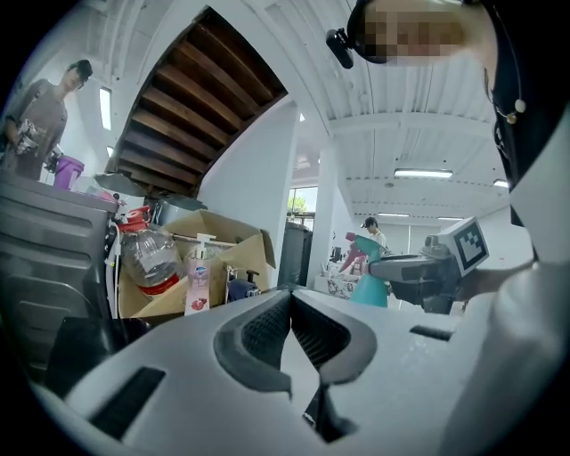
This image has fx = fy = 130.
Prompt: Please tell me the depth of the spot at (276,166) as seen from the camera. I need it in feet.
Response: 4.0 ft

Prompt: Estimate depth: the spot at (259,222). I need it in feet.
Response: 3.9 ft

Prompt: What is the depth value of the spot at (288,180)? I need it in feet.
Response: 3.8 ft

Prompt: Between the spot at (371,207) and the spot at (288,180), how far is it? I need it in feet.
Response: 13.8 ft

